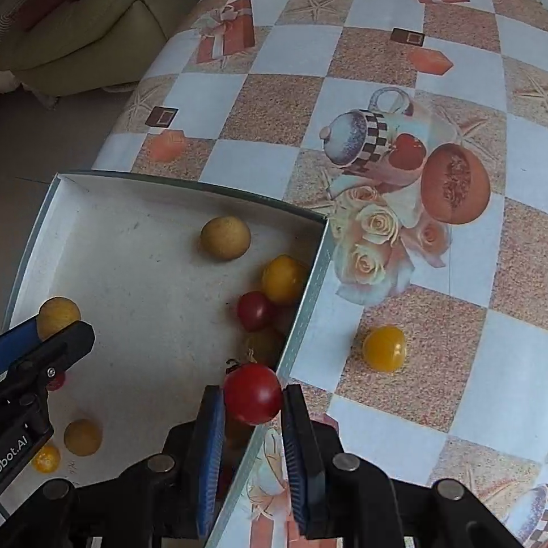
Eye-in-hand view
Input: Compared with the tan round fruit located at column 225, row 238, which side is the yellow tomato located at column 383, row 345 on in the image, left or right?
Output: Right
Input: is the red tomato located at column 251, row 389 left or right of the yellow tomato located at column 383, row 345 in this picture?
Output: Left
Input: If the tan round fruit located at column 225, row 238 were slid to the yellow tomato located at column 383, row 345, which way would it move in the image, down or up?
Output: Down
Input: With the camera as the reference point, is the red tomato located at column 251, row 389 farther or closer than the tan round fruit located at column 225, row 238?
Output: Closer
